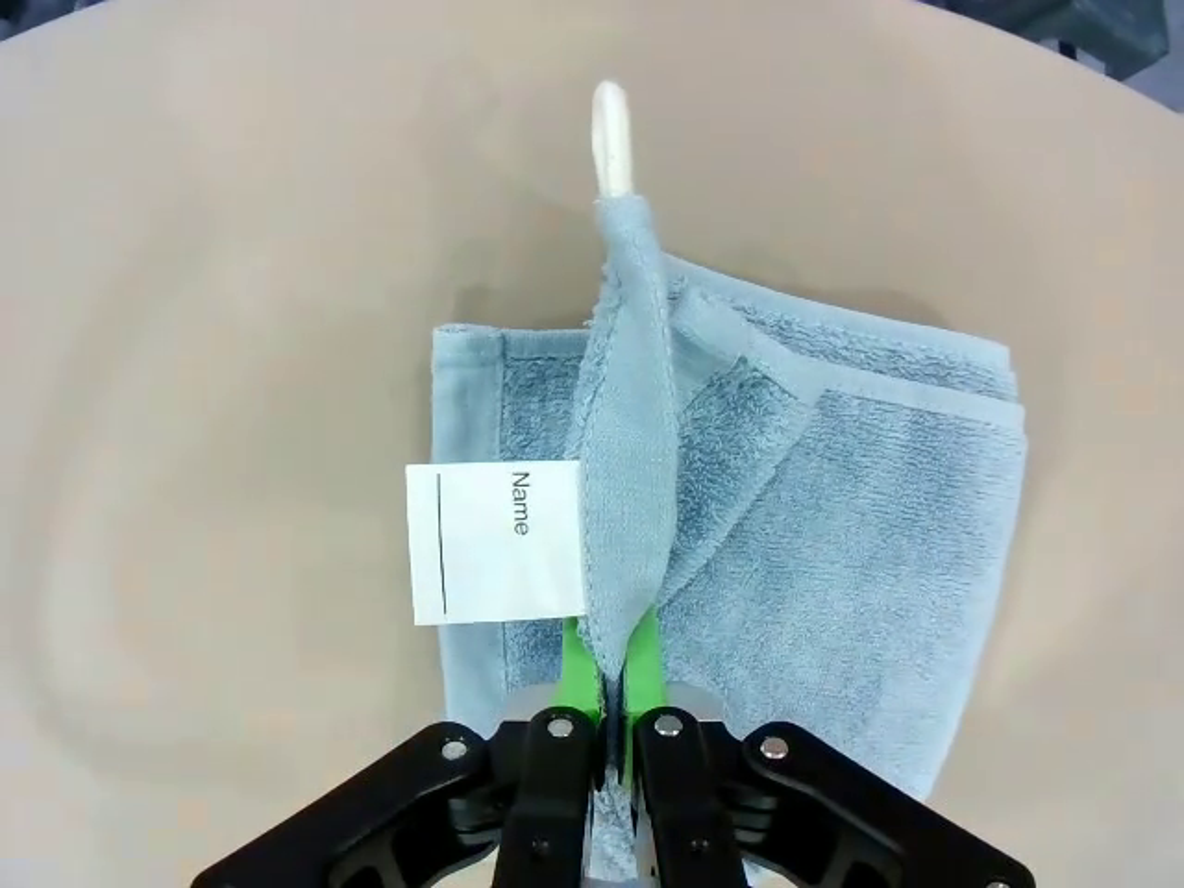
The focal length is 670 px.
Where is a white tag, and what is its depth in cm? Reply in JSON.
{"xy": [494, 537], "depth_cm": 12.9}
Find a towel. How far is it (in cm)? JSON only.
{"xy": [803, 467], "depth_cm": 17.4}
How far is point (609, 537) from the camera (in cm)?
13.3
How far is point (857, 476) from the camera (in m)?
0.174
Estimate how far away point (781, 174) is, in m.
0.175
